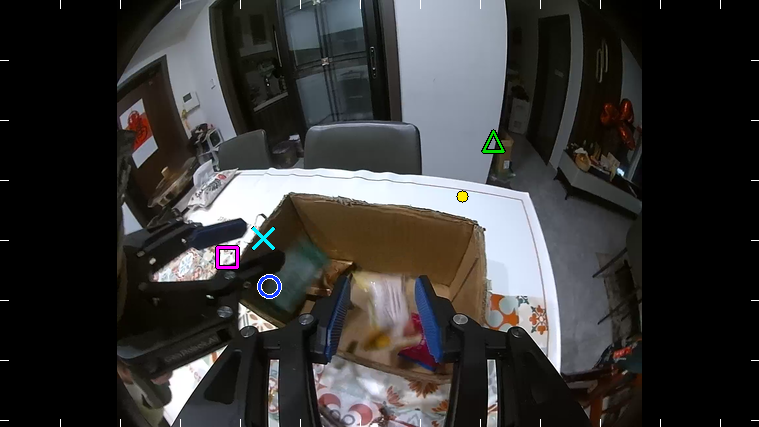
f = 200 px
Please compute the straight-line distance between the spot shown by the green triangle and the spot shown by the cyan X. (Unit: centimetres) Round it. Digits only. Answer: 129
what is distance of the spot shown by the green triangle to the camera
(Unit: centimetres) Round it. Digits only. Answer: 104
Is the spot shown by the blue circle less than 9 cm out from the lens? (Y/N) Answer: N.
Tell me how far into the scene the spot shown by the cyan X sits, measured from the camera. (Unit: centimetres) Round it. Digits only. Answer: 21
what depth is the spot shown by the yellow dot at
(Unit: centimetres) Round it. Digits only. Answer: 44
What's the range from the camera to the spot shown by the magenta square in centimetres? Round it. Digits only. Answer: 37
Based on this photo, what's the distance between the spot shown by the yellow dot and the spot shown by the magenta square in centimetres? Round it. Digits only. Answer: 57
